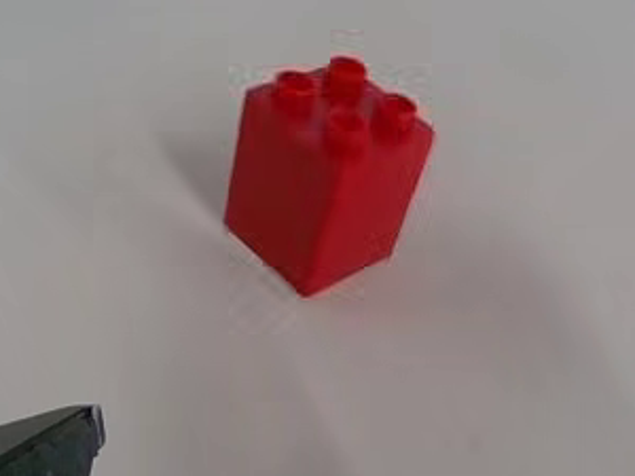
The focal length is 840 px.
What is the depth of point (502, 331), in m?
0.209
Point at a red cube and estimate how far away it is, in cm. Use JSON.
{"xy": [327, 174], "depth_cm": 17.6}
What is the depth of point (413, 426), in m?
0.182
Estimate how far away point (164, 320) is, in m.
0.188
